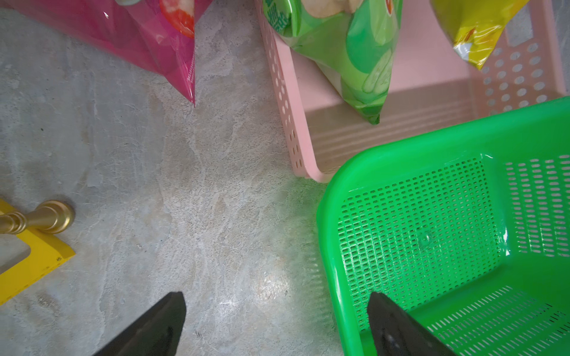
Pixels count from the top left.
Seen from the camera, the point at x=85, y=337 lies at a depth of 20 cm.
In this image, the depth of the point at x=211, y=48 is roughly 23 cm.
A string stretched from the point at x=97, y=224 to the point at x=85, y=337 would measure 11 cm.
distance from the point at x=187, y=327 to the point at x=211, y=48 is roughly 29 cm
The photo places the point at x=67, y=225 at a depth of 19 cm.
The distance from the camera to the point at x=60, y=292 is 19 cm.
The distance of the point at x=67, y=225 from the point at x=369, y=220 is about 33 cm.
